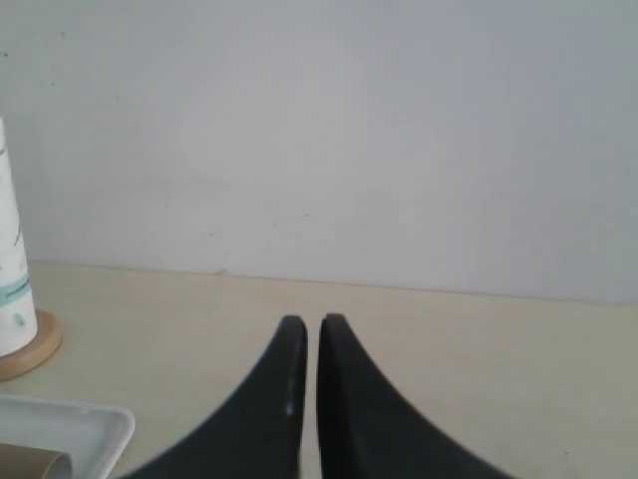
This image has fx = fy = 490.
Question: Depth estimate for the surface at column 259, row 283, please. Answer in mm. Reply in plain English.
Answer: It's about 735 mm away.

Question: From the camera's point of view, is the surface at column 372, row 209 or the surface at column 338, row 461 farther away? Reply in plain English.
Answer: The surface at column 372, row 209 is further away.

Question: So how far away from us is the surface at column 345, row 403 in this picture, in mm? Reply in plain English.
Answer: 79 mm.

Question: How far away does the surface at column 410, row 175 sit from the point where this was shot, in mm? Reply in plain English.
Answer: About 657 mm.

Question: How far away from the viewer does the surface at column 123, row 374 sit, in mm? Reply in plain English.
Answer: The camera is 531 mm from the surface at column 123, row 374.

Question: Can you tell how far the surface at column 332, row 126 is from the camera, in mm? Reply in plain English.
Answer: 648 mm from the camera.

